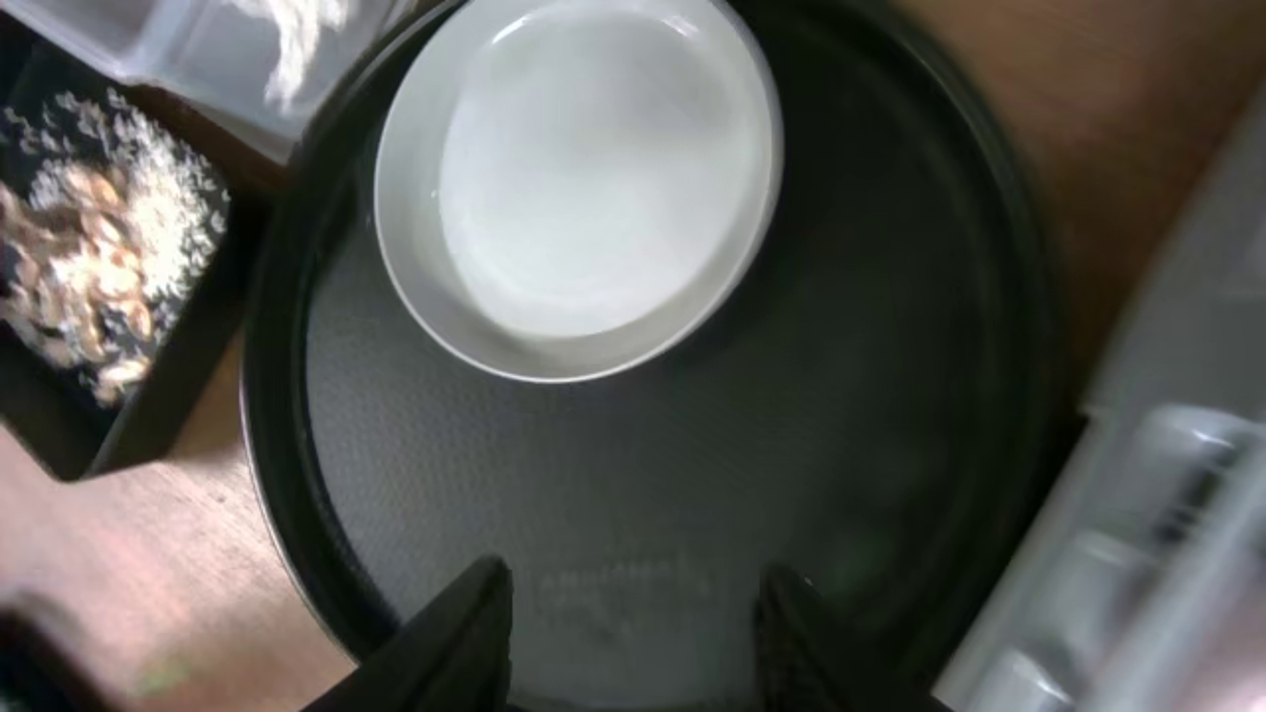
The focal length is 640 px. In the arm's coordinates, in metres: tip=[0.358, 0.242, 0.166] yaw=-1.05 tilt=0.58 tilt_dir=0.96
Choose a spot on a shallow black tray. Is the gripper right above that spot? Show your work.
Shallow black tray: at (837, 422)
Spot straight below the gripper: (744, 476)
Error right in the picture ≈ 0.037 m
Error up in the picture ≈ 0.023 m
Picture right, in the arm's axes = (cos(yaw), sin(yaw)) = (cos(-1.05), sin(-1.05)) = (0.498, -0.867)
Picture up, in the arm's axes = (-sin(yaw), cos(yaw)) = (0.867, 0.498)
Move = error right × picture right + error up × picture up = 0.037 × (0.498, -0.867) + 0.023 × (0.867, 0.498) = (0.038, -0.021) m
Target = tip + move = (0.358, 0.242) + (0.038, -0.021) = (0.396, 0.221) m
Length of the move = √(0.038² + (-0.021)²) = 0.043 m
Lined up (within 0.02 m)? 0.043 ≥ 0.02, so no
